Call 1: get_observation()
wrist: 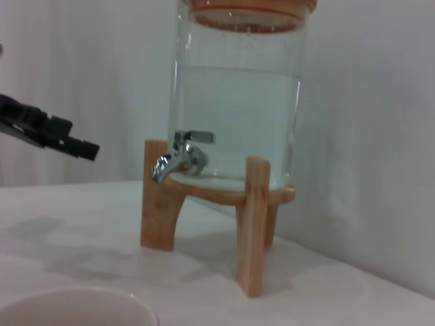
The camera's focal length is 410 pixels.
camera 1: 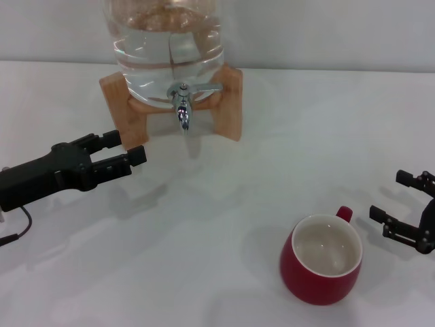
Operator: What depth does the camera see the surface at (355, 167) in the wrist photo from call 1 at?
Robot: roughly 0.541 m
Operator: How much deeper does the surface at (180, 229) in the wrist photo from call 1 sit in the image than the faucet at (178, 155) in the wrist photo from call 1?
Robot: roughly 0.231 m
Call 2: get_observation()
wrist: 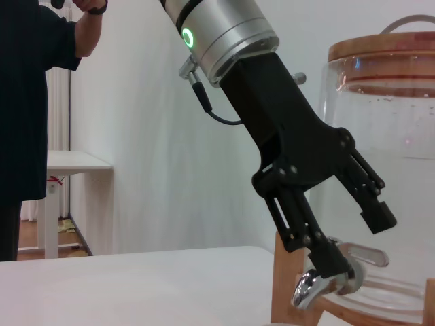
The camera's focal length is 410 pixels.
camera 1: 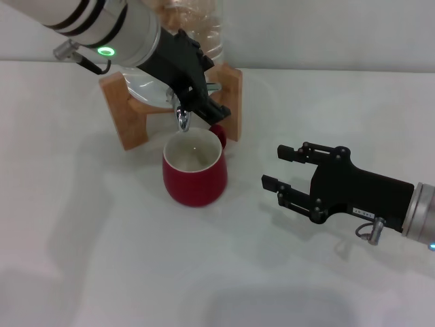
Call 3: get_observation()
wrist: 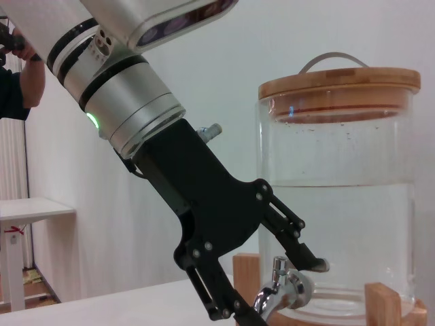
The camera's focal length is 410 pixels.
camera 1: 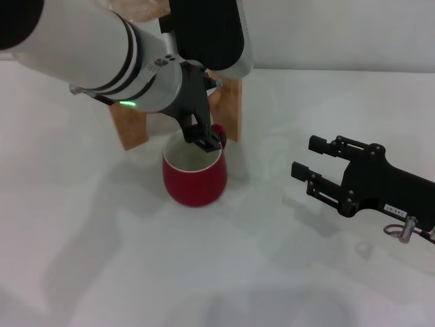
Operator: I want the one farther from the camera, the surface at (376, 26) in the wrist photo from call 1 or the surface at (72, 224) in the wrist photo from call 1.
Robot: the surface at (72, 224) in the wrist photo from call 1
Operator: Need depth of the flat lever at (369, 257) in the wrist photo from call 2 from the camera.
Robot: roughly 0.298 m
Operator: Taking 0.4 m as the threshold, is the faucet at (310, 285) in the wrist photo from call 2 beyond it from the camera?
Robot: no
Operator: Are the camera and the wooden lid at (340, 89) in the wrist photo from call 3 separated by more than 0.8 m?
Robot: no
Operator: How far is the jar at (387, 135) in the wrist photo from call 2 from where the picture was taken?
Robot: roughly 0.313 m
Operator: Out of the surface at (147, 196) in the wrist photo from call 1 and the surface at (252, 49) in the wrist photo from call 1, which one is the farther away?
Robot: the surface at (147, 196) in the wrist photo from call 1
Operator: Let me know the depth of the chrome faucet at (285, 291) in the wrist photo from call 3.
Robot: roughly 0.351 m
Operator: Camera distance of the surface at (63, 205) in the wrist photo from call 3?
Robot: roughly 1.828 m
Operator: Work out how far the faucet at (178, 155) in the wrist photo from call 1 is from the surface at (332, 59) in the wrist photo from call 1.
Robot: roughly 0.266 m
